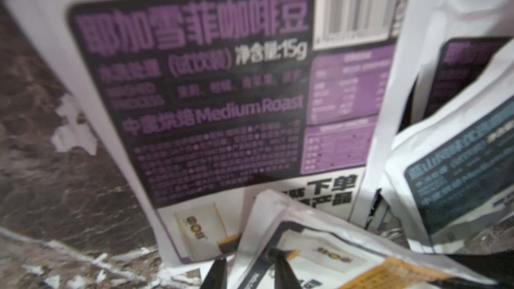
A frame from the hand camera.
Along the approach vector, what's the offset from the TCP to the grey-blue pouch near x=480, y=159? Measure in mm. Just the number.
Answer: 16
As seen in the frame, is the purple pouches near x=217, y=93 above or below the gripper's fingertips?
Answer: above
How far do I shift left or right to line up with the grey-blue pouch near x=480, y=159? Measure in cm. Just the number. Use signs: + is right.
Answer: 9.7
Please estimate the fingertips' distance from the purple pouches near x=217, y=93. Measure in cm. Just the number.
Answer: 7.5
